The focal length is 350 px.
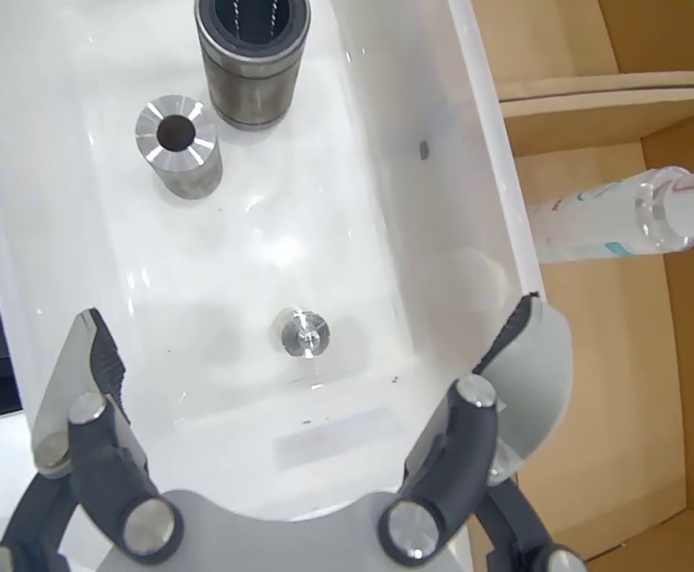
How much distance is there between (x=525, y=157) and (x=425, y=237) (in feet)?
0.389

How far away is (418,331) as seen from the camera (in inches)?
8.97

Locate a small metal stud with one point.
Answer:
(299, 332)

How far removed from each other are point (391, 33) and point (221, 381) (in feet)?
0.695

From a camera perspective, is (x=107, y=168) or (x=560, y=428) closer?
(x=107, y=168)

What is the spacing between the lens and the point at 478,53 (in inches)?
5.55

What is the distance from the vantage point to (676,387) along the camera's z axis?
11.54 inches

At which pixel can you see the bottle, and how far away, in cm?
(620, 215), 17.5 cm

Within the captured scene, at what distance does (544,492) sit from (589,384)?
0.084 metres

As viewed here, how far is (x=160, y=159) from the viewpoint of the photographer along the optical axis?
0.152 metres

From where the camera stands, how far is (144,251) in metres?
0.194

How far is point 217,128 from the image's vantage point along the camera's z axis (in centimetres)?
20.5

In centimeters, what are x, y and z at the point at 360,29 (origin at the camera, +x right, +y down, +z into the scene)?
(0.8, -15.1, 20.5)

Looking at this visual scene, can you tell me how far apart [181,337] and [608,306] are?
0.984 feet

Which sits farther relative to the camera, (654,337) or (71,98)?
(654,337)

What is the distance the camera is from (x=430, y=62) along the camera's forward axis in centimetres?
15.7

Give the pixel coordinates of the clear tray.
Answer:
[470, 96]

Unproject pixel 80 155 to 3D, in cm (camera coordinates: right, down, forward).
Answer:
(-15.4, -7.6, 18.3)

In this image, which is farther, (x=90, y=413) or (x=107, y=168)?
(x=107, y=168)

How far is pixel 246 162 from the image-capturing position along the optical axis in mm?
211
